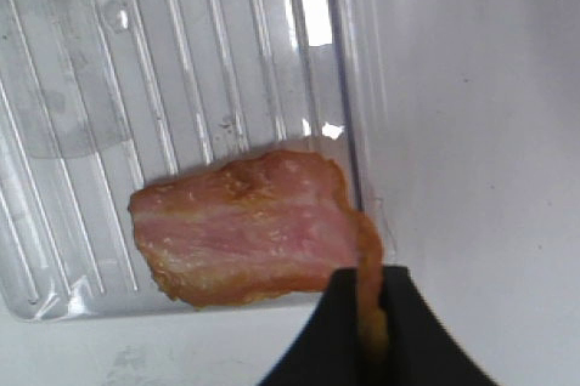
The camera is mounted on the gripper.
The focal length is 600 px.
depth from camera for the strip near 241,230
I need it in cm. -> 17.3
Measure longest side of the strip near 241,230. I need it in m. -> 0.065
